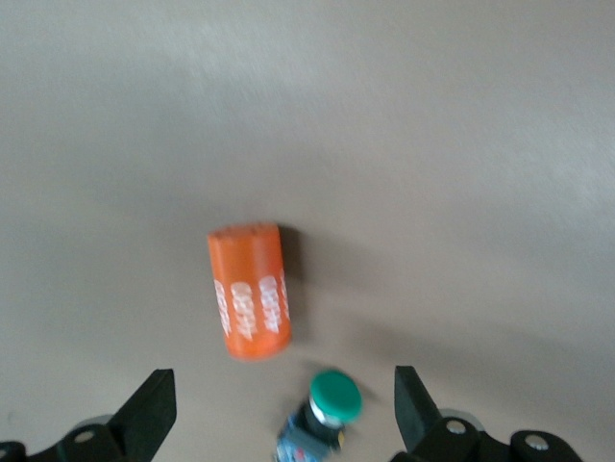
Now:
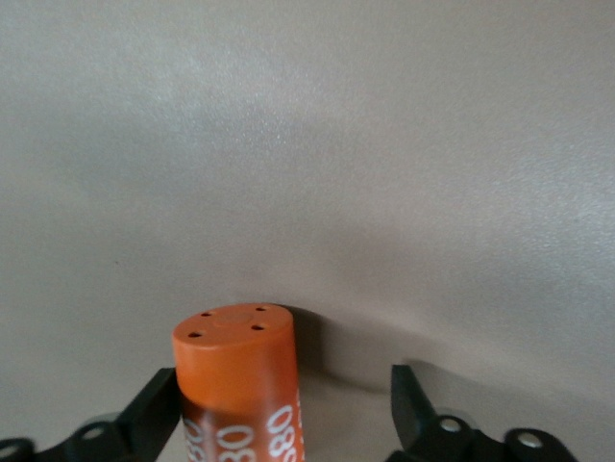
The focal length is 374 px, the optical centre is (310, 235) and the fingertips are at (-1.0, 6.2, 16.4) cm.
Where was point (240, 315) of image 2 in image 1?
[248, 225]
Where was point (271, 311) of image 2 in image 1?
[265, 225]
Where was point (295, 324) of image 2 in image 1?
[283, 234]
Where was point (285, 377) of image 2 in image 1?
[272, 260]
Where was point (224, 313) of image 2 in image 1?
[237, 226]
